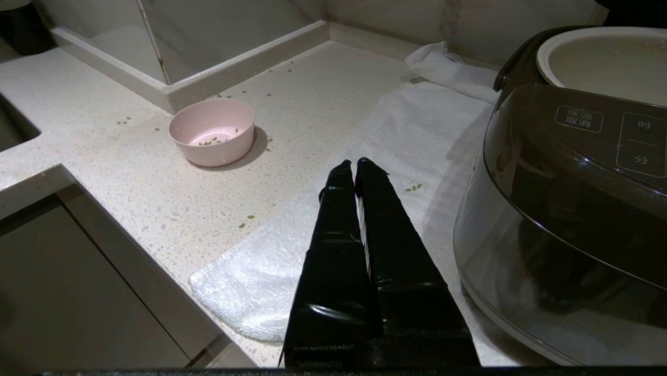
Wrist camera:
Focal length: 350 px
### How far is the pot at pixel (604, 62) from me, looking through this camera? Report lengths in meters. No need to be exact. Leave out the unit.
0.36

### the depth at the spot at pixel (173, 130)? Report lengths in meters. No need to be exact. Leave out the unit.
0.48

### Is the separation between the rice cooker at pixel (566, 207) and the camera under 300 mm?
Yes.

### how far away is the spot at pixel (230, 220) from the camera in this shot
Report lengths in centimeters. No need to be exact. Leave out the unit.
41

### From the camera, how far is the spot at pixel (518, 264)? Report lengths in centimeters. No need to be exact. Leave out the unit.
22

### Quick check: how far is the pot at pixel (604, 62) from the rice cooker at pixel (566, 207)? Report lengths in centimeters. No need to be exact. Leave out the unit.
28

